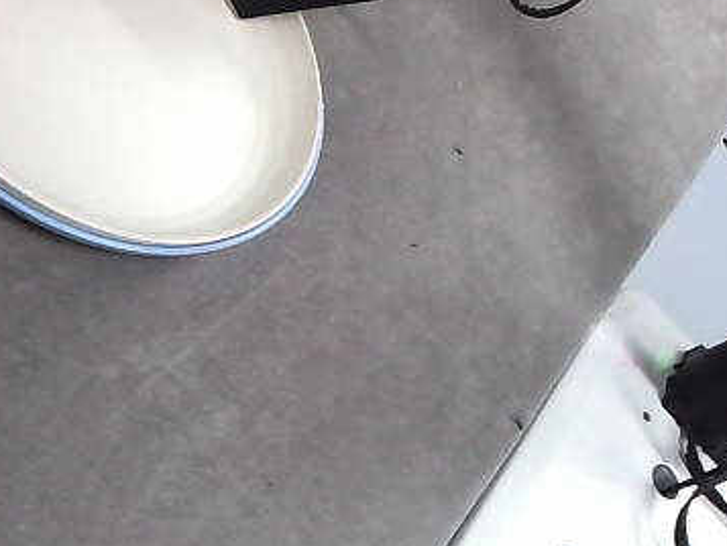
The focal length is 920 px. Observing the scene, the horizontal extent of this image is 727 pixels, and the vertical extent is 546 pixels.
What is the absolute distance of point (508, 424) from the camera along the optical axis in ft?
1.541

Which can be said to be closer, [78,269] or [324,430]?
[78,269]

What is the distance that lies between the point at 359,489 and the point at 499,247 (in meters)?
0.182

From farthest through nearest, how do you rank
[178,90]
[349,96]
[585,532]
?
[349,96], [585,532], [178,90]

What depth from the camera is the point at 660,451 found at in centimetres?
52.5

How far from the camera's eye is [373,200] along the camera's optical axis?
48.7 cm

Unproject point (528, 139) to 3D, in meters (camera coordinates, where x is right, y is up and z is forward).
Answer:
(0.100, 0.081, 0.581)

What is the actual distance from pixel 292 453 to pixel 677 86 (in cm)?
46.1

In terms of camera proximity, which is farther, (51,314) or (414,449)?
(414,449)

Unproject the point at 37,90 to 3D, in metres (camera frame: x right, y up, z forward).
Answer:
(-0.137, 0.076, 0.392)

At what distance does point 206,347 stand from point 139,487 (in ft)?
0.231

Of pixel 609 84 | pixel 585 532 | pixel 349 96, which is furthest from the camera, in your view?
pixel 609 84

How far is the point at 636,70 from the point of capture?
0.686 meters

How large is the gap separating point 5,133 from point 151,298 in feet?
0.285

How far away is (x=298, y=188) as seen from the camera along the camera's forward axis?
0.433 m

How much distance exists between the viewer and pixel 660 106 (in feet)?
2.244

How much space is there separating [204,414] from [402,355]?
0.376 ft

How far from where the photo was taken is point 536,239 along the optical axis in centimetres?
54.5

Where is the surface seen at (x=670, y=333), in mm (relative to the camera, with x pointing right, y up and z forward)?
(188, -38, 577)

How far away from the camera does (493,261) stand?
0.517 meters

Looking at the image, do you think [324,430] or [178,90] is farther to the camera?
[178,90]

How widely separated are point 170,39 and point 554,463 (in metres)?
0.284

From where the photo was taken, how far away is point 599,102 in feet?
2.105
